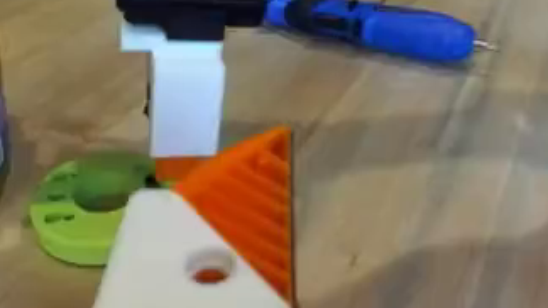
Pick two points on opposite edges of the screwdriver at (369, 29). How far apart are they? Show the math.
True size ≈ 4.3 cm
Endpoints: (367, 47), (374, 2)
Apparent size = √((374 − 367)² + (47 − 2)²) = 46 px
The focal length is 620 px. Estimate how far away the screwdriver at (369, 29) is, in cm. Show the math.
Distance from the camera = focal length × true size ÷ apparent size = 620 × 4.3 ÷ 46 = 58.0 cm
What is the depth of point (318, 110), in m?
0.50
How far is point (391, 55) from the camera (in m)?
0.59
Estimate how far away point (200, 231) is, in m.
0.14
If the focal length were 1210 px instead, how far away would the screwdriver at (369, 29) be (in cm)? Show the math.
Distance from the camera = focal length × true size ÷ apparent size = 1210 × 4.3 ÷ 46 = 113.1 cm
